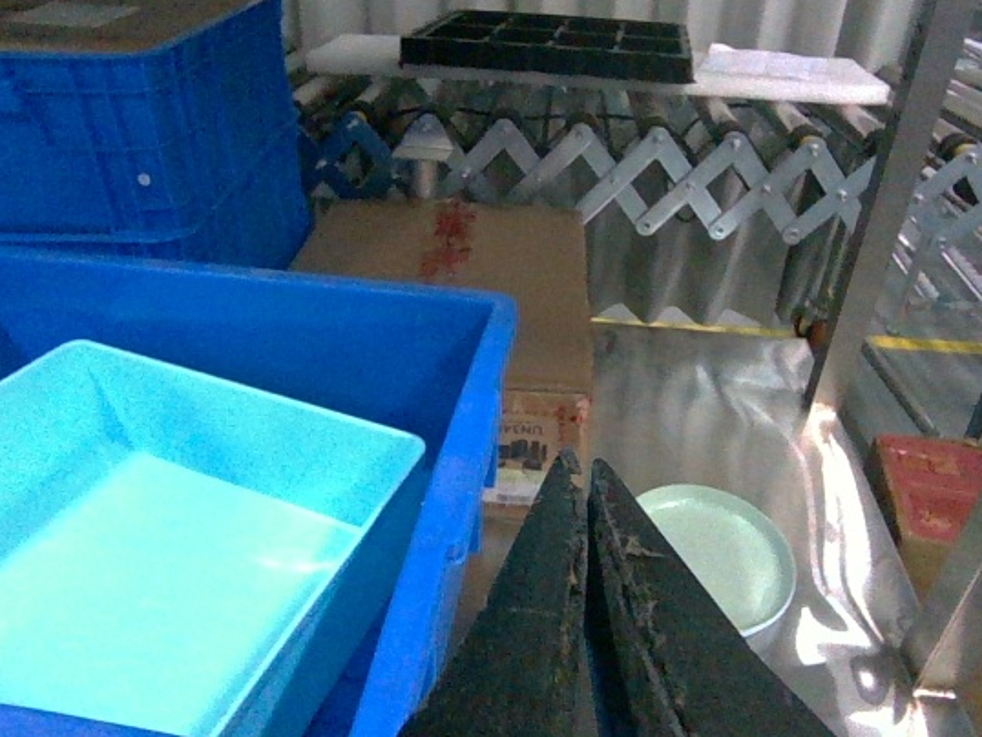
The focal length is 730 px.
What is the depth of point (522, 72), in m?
1.158
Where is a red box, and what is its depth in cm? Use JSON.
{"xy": [948, 480], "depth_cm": 97.0}
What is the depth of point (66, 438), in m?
0.579
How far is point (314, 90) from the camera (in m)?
1.185
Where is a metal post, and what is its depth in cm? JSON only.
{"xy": [893, 137], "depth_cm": 79.6}
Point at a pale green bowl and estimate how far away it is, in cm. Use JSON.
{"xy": [716, 548], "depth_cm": 79.3}
